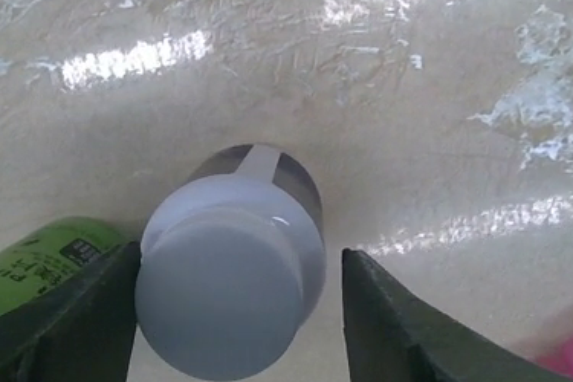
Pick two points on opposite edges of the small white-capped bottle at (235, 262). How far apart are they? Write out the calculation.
Actual size ≈ 4.6 cm
Edges: (141, 262), (324, 262)
Size in pixels = 324 - 141 = 183 px
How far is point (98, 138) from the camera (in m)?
0.221
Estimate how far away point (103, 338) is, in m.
0.113
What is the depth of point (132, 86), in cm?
21.7
